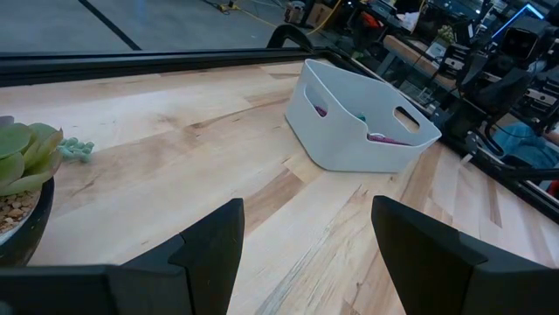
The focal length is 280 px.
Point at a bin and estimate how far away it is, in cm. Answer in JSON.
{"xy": [358, 122], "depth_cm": 30.4}
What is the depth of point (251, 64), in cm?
49.4
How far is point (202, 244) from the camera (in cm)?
6.8
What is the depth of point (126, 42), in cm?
194.8
